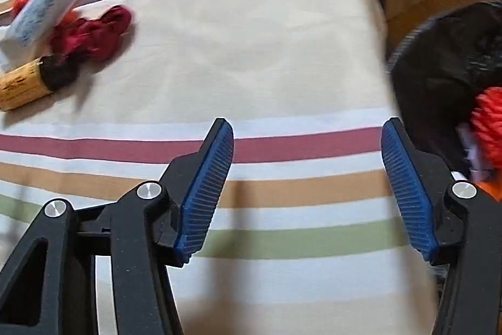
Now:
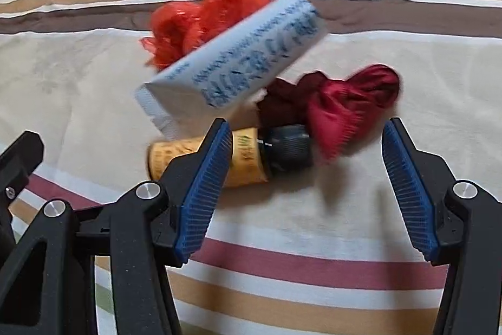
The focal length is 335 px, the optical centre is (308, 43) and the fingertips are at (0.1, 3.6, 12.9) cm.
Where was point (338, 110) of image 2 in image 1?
[78, 35]
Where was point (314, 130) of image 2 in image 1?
[65, 50]
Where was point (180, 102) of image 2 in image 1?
[11, 49]
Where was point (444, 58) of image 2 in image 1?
out of view
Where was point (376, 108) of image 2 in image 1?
[108, 34]
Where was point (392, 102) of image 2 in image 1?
[121, 29]
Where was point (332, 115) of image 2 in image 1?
[74, 40]
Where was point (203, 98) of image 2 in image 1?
[19, 43]
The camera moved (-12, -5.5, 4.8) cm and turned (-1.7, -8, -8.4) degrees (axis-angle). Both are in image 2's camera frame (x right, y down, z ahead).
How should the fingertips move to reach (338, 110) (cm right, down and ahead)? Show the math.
In image 1: (78, 35)
Lens distortion: too large to triangulate
Estimated depth ≈ 13.1 cm
Right of the camera = (x - centre x) × depth / focal length = (338 - 308) × 13.1 / 335 = 1.2 cm
Down from the camera = (y - centre y) × depth / focal length = (110 - 43) × 13.1 / 335 = 2.6 cm
From the fingertips = (right, down, depth) - fingertips = (1.2, 2.6, 13.1) - (0.1, 3.6, 12.9) = (1.1, -1.0, 0.2) cm
Would closing now pinch that exact spot? yes
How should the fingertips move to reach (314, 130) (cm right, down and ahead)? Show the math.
In image 1: (65, 50)
Lens distortion: too large to triangulate
Estimated depth ≈ 12.9 cm
Right of the camera = (x - centre x) × depth / focal length = (314 - 308) × 12.9 / 335 = 0.2 cm
Down from the camera = (y - centre y) × depth / focal length = (130 - 43) × 12.9 / 335 = 3.4 cm
From the fingertips = (right, down, depth) - fingertips = (0.2, 3.4, 12.9) - (0.1, 3.6, 12.9) = (0.1, -0.2, 0.0) cm
Would closing now pinch that exact spot? yes
